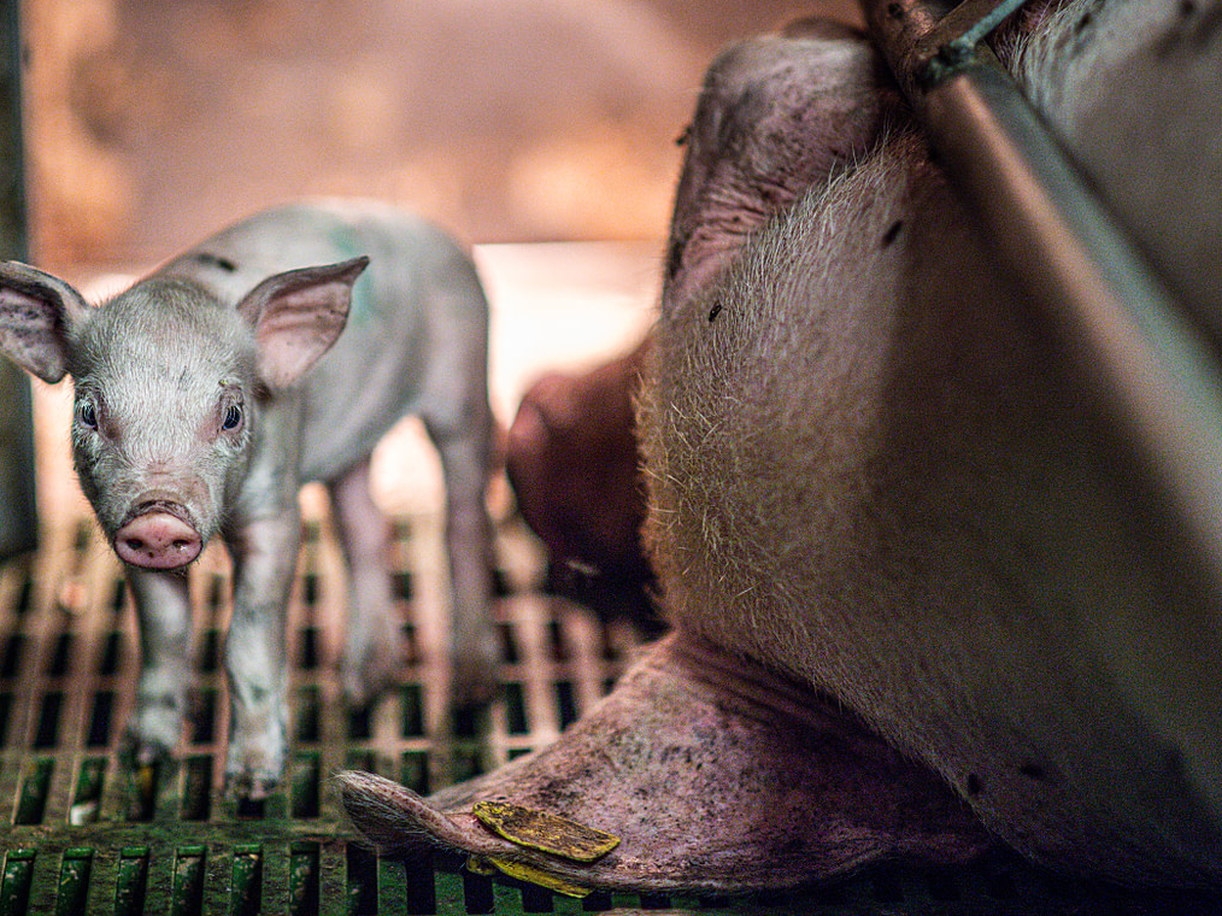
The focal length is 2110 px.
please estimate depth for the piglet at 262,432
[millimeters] 811
